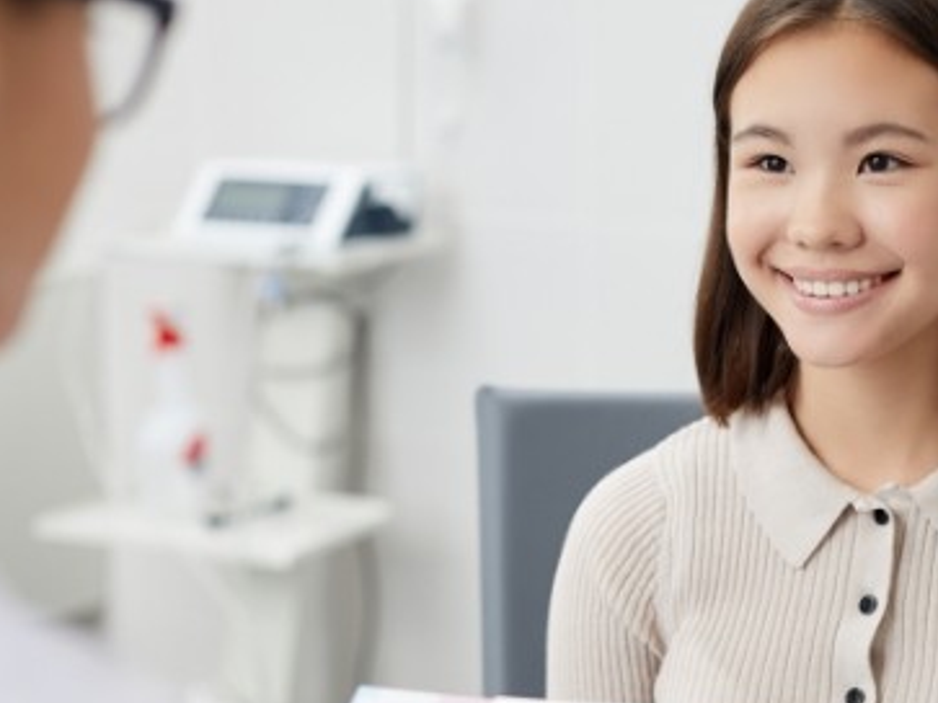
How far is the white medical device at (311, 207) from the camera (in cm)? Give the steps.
Edge pixels: (181, 204), (419, 218)
Real size ≈ 25.4 cm
Size in the image = √((419 - 181)² + (218 - 204)²) = 238 px
Focal length ≈ 3070 px
Distance = focal length × real size / size in the image = 3070 × 25.4 / 238 = 327.6 cm
